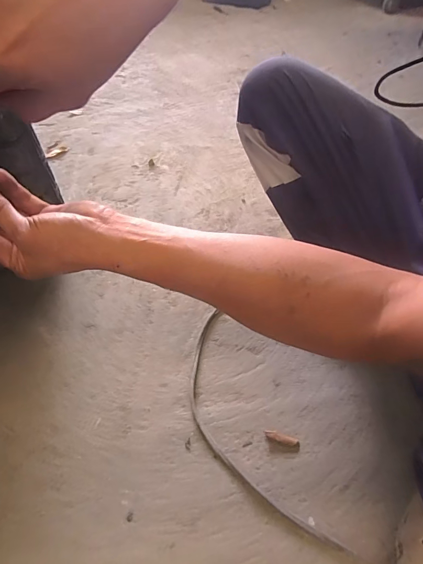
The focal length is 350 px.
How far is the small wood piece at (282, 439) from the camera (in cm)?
54.0
